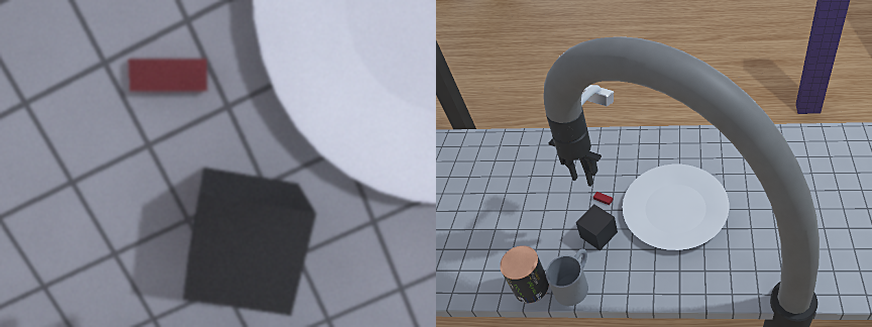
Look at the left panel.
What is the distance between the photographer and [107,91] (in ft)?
0.998

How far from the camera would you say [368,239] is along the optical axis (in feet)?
1.069

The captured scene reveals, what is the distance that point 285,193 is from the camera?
0.944ft

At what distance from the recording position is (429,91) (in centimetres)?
30.2

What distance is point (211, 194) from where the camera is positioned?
0.258 metres

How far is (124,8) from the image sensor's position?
29.4 centimetres
